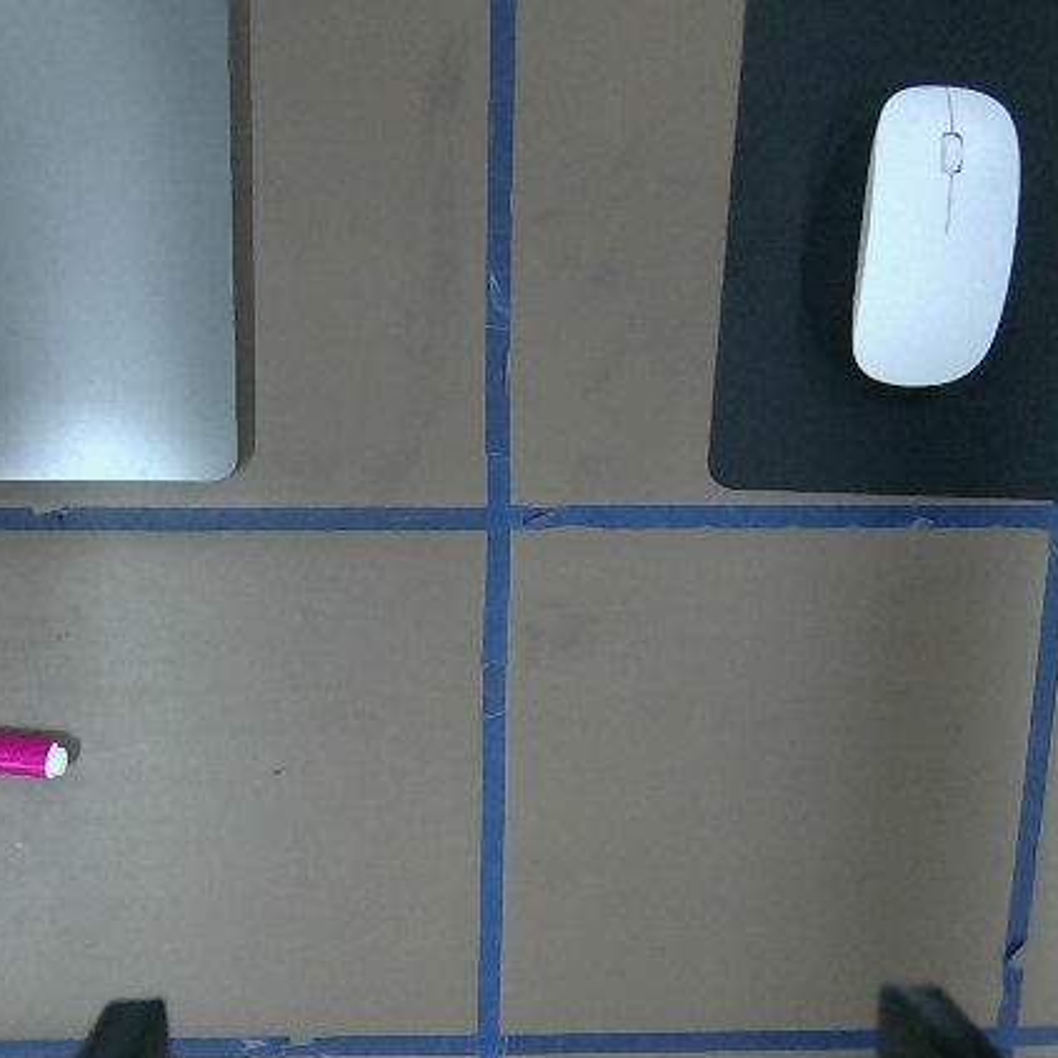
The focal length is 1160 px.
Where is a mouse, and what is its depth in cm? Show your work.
Position in the image: (934, 231)
Edge pixels: (922, 387), (955, 88)
Apparent size = √((955 − 922)² + (387 − 88)²) = 301 px
Real size ≈ 11.3 cm
Depth = focal length × real size ÷ apparent size = 1160 × 11.3 ÷ 301 = 43.5 cm
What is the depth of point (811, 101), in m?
0.458
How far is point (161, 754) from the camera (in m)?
0.501
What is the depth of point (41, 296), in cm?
45.7
